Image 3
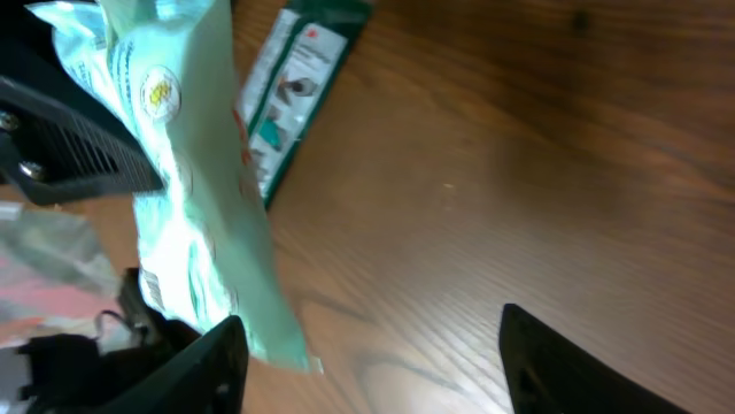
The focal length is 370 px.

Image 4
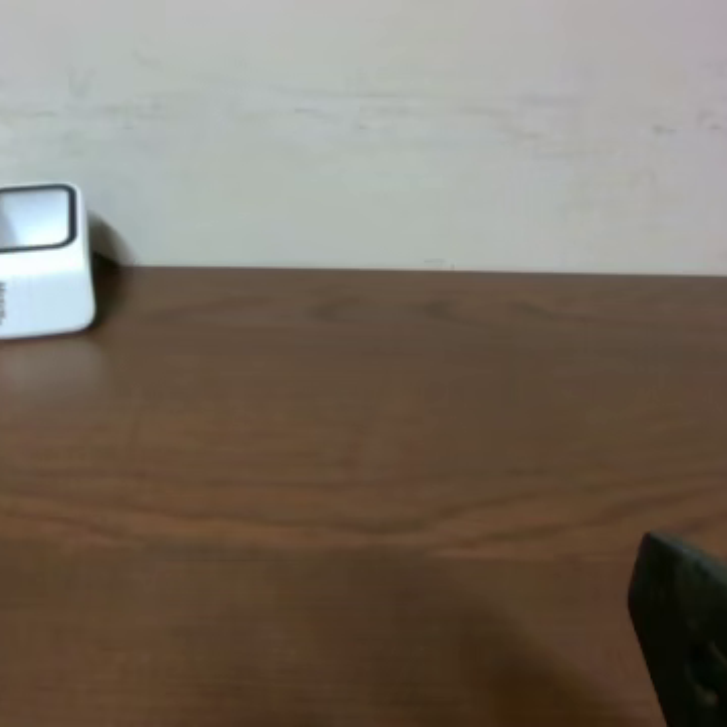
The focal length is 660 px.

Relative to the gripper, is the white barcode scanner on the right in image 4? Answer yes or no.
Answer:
No.
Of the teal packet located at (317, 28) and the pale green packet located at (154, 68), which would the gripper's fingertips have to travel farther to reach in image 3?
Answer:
teal packet
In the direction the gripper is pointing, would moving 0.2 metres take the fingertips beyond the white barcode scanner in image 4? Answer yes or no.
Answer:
No.
